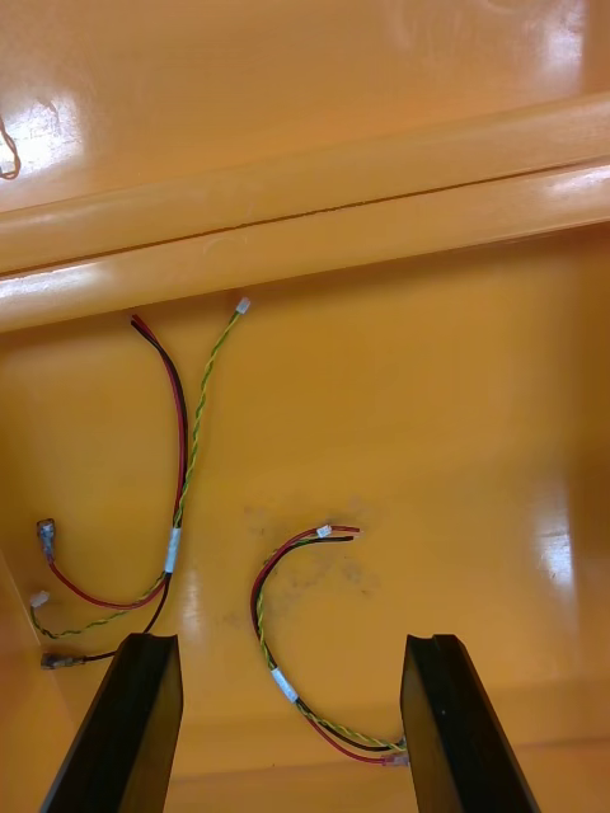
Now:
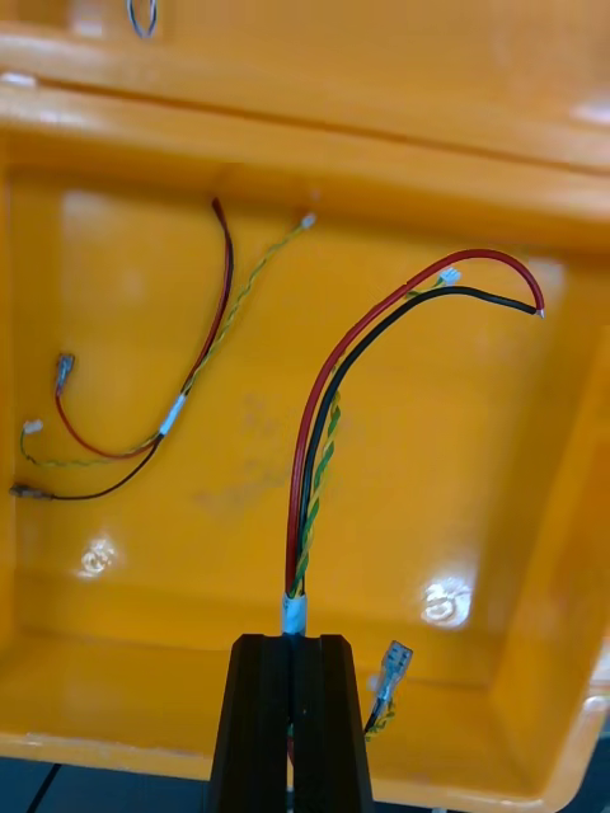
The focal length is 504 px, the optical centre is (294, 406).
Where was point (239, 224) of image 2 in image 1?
[172, 332]
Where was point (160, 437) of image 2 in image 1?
[168, 576]
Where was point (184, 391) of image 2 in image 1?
[176, 524]
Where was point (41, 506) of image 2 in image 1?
[77, 670]
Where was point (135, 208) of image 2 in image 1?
[56, 354]
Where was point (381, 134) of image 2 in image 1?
[265, 220]
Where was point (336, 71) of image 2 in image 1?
[214, 131]
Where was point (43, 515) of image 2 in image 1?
[83, 678]
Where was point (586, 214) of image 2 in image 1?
[565, 224]
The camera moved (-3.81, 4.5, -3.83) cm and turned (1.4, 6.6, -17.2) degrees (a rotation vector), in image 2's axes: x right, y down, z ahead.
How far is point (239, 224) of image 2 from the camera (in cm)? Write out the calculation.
Same point in image 1: (172, 332)
Lens distortion: small
Corrected for the turn = (172, 332) rotated by (-1.4, -6.6, 17.2) degrees = (137, 300)
Shift in x = 137 − 239 = -102 px
Pixels from centre = 137 − 294 = -157 px
Depth = (focal length × move right − pixels from centre × move ahead) / shift = (504 × (-3.81) − (-157) × (-3.83)) / (-102) = (-1920.24 − 601.31) / (-102) = -2521.55 / (-102) = 24.7 cm
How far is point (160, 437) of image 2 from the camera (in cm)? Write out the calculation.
Same point in image 1: (168, 576)
Lens distortion: small
Corrected for the turn = (168, 576) rotated by (-1.4, -6.6, 17.2) degrees = (54, 541)
Shift in x = 54 − 160 = -106 px
Pixels from centre = 54 − 294 = -240 px
Depth = (focal length × move right − pixels from centre × move ahead) / shift = (504 × (-3.81) − (-240) × (-3.83)) / (-106) = (-1920.24 − 919.2) / (-106) = -2839.44 / (-106) = 26.8 cm
